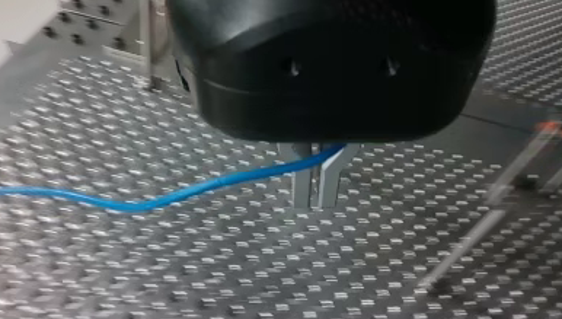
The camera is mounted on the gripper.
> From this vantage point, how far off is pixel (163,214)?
Depth: 33.6 cm.
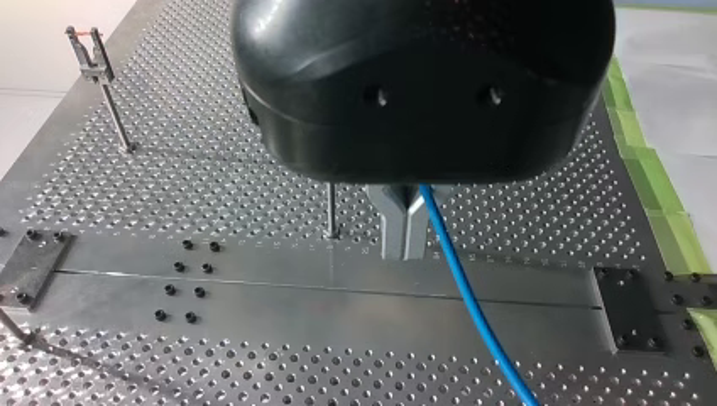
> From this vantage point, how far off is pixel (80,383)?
Depth: 46.7 cm.
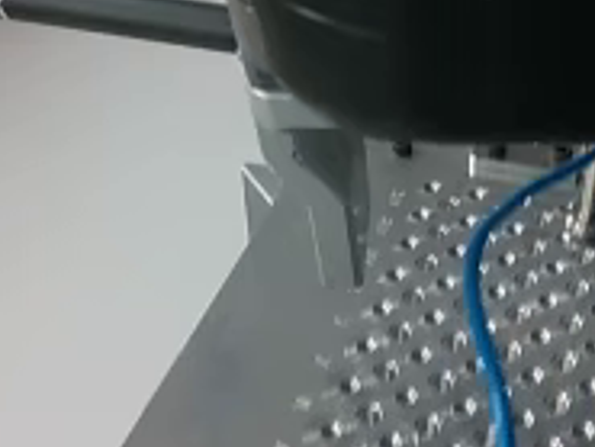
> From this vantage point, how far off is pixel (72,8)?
Depth: 64.9 cm.
